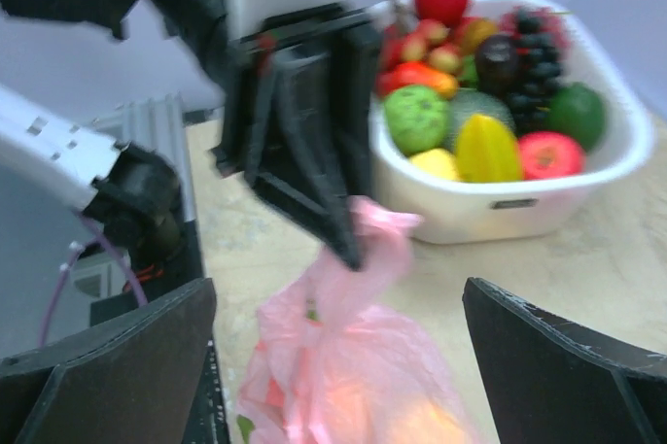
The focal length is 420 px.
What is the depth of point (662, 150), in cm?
60.4
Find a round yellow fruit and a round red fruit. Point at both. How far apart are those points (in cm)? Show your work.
Round yellow fruit: pixel (433, 161), depth ≈ 44.5 cm
Round red fruit: pixel (550, 150), depth ≈ 43.0 cm
Gap in the image plane ≈ 11.9 cm
Depth gap = 44.5 − 43.0 = 1.5 cm
Straight-line distance = √(gap in the image plane² + depth gap²) = √(11.9² + 1.5²) = 12.0 cm
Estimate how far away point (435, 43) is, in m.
0.526
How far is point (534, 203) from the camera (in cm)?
43.5
